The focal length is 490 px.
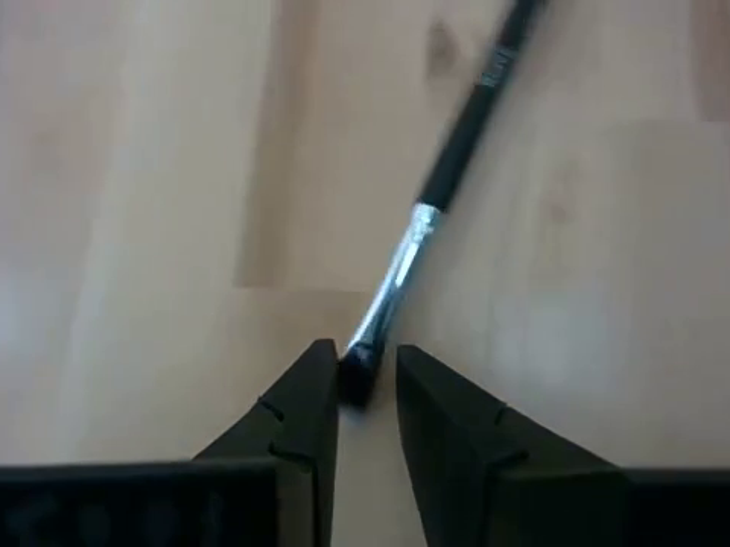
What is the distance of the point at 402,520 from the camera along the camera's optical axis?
0.107 m

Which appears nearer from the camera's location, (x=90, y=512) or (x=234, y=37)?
(x=90, y=512)

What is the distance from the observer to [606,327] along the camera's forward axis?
11.3 centimetres

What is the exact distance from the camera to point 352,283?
12.0cm

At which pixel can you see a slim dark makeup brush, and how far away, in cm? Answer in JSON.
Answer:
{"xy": [461, 137], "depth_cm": 12.5}

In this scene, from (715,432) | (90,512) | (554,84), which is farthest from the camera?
(554,84)

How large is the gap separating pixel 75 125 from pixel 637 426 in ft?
0.541

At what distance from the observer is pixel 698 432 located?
0.107 meters

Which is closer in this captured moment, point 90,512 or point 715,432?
point 90,512

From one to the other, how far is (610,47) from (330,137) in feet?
0.243

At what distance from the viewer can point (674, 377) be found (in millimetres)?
110

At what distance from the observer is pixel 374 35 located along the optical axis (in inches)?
5.35

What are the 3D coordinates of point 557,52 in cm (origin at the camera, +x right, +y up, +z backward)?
(4.9, 5.7, -13.0)

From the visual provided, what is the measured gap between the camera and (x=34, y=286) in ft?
0.420

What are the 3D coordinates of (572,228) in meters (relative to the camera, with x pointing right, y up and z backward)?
(0.048, 0.010, -0.119)

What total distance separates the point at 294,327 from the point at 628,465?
0.078m

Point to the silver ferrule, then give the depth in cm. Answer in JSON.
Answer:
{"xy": [400, 266], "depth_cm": 12.0}

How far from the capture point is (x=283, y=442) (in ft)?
0.205
